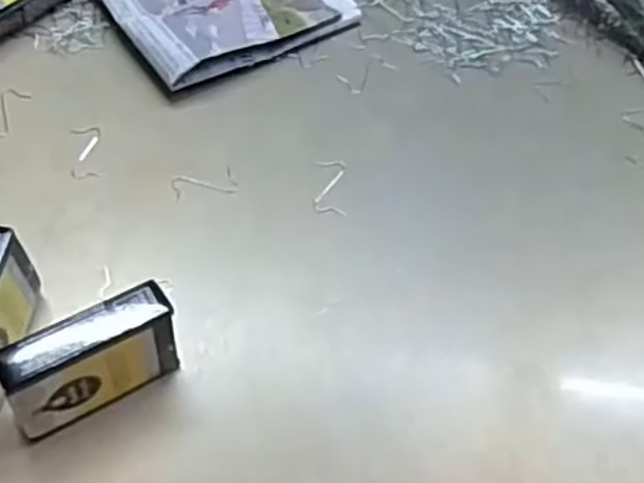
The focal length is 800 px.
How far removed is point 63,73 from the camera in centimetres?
46.8

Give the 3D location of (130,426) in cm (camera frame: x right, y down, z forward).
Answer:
(-8.7, 8.3, 36.7)

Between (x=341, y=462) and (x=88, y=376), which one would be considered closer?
(x=88, y=376)

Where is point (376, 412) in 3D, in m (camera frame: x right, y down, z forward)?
(0.024, 0.078, 0.382)

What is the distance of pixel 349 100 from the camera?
1.564ft

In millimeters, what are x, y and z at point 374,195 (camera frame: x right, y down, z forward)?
(28, -26, 443)

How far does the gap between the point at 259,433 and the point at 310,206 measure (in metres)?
0.125

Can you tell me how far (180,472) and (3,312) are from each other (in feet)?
0.341

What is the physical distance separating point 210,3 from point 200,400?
258 millimetres

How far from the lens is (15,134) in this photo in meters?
0.441

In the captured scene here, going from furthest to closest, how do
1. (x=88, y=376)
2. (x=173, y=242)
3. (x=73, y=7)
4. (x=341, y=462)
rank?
(x=73, y=7)
(x=173, y=242)
(x=341, y=462)
(x=88, y=376)

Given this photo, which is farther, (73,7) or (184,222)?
(73,7)

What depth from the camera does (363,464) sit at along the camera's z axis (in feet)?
1.214

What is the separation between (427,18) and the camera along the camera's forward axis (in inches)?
20.55

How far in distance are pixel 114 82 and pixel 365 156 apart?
0.156 metres

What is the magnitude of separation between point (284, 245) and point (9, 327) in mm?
141

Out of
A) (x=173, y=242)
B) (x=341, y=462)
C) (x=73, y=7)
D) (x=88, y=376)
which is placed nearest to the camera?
(x=88, y=376)

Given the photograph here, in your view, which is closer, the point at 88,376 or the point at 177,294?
the point at 88,376

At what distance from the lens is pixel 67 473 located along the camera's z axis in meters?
0.351

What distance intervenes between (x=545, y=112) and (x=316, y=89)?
5.53 inches

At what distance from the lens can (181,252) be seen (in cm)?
41.5

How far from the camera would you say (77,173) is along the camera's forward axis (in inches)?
17.07

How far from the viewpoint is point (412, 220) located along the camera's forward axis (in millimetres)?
437
